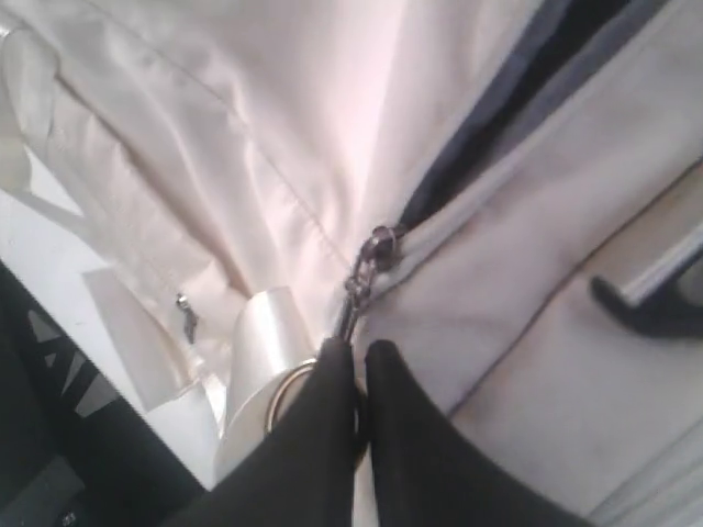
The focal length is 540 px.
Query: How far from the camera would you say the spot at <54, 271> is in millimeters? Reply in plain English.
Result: Maybe 404 mm.
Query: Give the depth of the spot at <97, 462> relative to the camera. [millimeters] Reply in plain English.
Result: Depth: 519 mm.
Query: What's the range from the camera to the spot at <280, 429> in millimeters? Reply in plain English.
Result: 82 mm, roughly.
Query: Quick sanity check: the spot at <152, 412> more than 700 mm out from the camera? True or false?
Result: false
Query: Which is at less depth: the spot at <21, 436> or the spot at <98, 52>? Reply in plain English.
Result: The spot at <98, 52>, I think.
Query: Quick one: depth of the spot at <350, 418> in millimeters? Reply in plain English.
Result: I'd say 88 mm.
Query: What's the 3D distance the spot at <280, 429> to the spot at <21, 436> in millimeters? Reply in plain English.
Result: Roughly 515 mm in a straight line.
